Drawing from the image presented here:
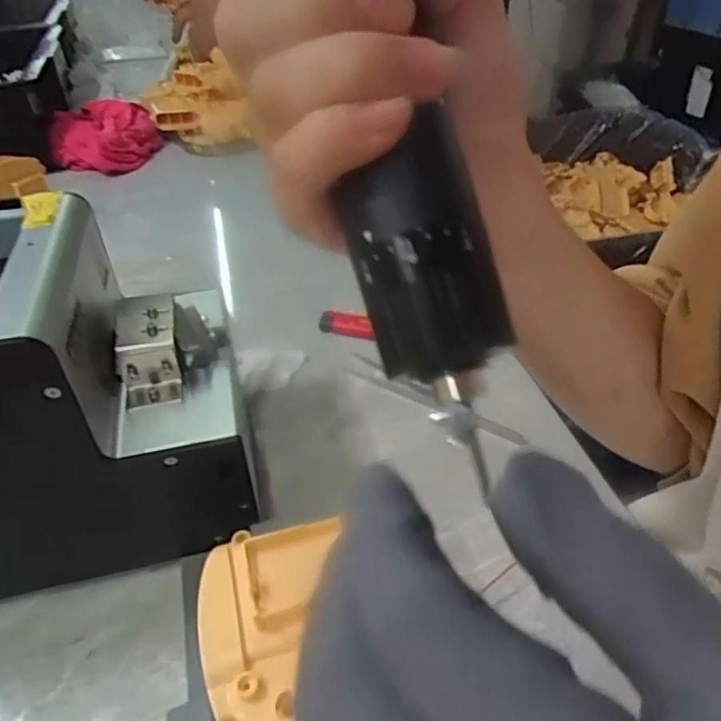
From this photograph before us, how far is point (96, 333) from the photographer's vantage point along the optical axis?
0.292 meters

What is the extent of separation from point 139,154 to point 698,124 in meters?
1.455

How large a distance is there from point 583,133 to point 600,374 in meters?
0.921

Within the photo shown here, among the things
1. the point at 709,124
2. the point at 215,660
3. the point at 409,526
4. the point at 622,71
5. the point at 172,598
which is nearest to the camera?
the point at 409,526

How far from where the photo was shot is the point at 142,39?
1.237m

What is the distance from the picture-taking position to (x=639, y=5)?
7.376 feet

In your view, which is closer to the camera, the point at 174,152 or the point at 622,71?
the point at 174,152

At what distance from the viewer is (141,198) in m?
0.657

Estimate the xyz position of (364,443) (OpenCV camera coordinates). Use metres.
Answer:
(0.003, 0.050, 0.356)

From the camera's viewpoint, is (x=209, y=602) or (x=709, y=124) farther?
(x=709, y=124)

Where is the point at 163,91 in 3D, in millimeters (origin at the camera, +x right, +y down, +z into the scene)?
(-281, -384, 834)

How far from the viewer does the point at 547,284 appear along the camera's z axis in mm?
208

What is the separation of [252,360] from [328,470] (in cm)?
10.4

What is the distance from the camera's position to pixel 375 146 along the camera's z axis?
0.132 meters

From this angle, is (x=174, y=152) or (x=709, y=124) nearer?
(x=174, y=152)

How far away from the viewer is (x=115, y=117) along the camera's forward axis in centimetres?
71.9

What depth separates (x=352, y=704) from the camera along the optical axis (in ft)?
0.355

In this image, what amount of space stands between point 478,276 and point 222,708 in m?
0.163

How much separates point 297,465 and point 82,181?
1.650 feet

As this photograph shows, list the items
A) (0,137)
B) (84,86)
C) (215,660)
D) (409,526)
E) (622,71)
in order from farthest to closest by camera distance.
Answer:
(622,71)
(84,86)
(0,137)
(215,660)
(409,526)

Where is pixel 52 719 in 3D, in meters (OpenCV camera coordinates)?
(-0.127, 0.148, 0.241)

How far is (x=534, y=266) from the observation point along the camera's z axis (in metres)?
0.201

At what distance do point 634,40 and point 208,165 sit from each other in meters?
2.276
